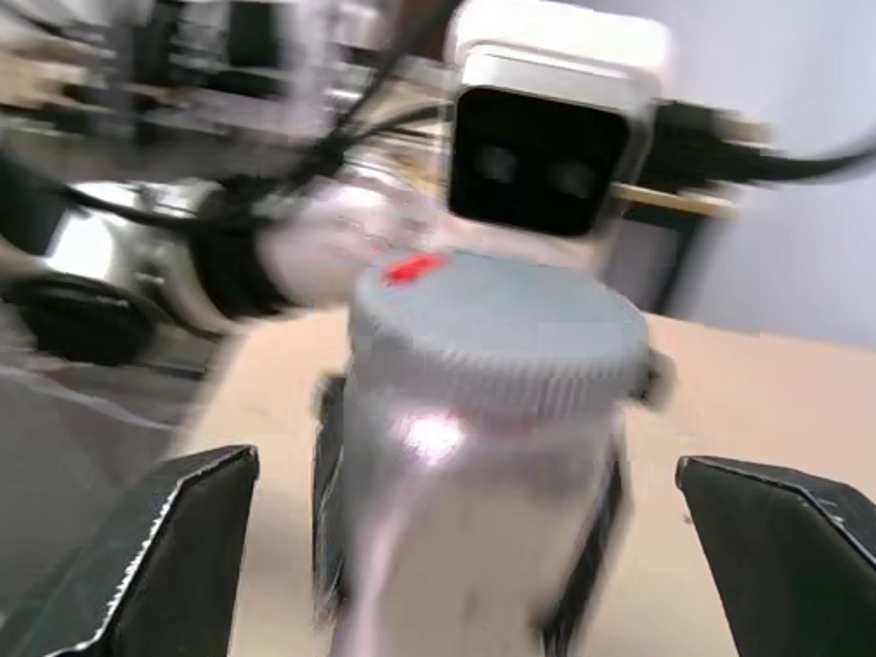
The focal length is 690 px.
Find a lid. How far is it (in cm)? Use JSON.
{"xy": [458, 361], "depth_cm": 8.7}
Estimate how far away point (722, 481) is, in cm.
9.2
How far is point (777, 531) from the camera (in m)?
0.08
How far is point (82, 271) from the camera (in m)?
0.28
